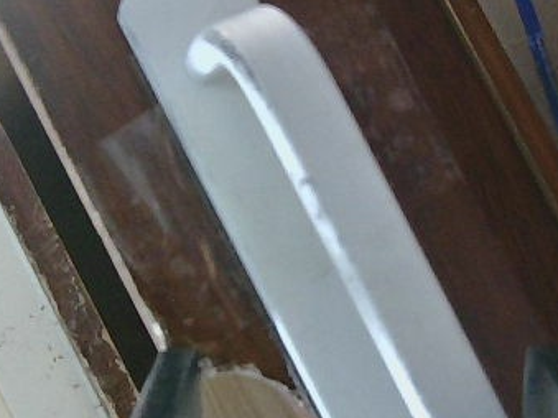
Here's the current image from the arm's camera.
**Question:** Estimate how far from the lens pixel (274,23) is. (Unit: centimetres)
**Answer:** Somewhere near 14.5 centimetres.

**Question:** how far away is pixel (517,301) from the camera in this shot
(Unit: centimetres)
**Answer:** It's roughly 18.5 centimetres from the lens.

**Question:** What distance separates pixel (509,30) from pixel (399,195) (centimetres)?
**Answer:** Looks like 16.6 centimetres.

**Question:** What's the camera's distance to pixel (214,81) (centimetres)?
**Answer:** Roughly 16.2 centimetres from the viewpoint.

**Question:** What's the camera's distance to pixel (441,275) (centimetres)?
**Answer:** 17.7 centimetres, roughly.

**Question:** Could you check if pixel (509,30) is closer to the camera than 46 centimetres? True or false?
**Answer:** True

